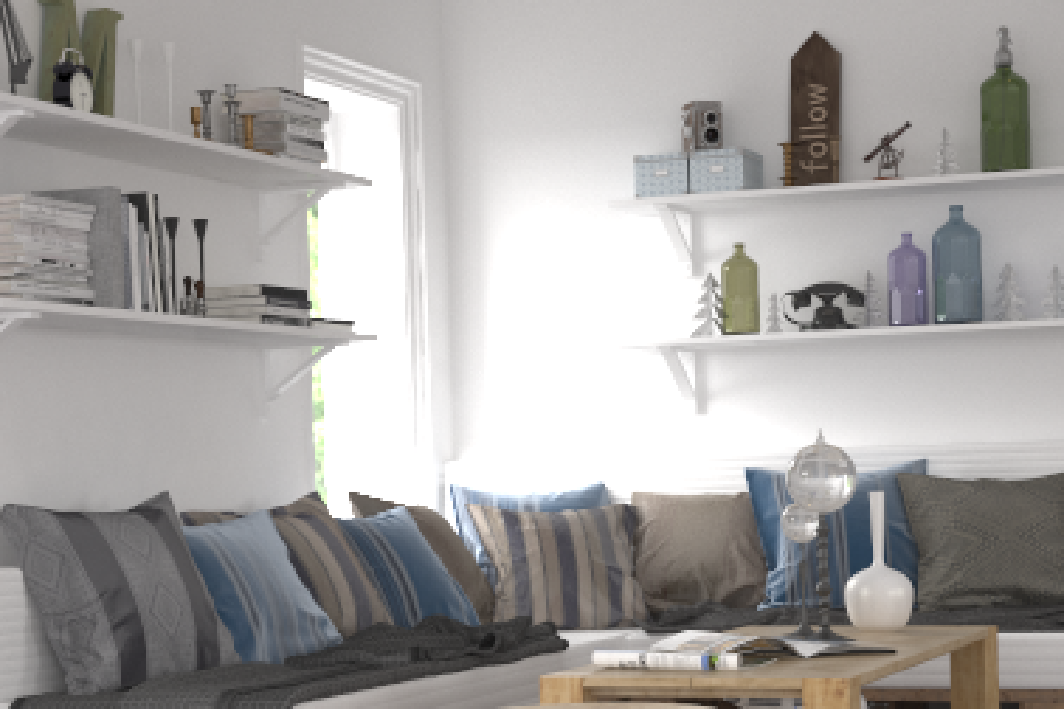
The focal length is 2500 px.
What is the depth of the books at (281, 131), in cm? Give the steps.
Opposite edges: (242, 130), (326, 134)
True span ≈ 21.8 cm
Span in pixels = √((326 − 242)² + (134 − 130)²) = 84 px
Depth = focal length × true span ÷ span in pixels = 2500 × 21.8 ÷ 84 = 648.8 cm
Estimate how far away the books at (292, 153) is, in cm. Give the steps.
Opposite edges: (266, 149), (326, 160)
True span ≈ 15.6 cm
Span in pixels = √((326 − 266)² + (160 − 149)²) = 61 px
Depth = focal length × true span ÷ span in pixels = 2500 × 15.6 ÷ 61 = 639.3 cm
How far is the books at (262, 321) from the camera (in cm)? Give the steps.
Opposite edges: (212, 317), (310, 320)
True span ≈ 24.6 cm
Span in pixels = √((310 − 212)² + (320 − 317)²) = 98 px
Depth = focal length × true span ÷ span in pixels = 2500 × 24.6 ÷ 98 = 627.6 cm
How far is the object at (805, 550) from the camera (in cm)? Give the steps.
Opposite edges: (802, 504), (805, 637)
True span ≈ 30.4 cm
Span in pixels = √((805 − 802)² + (637 − 504)²) = 133 px
Depth = focal length × true span ÷ span in pixels = 2500 × 30.4 ÷ 133 = 571.4 cm
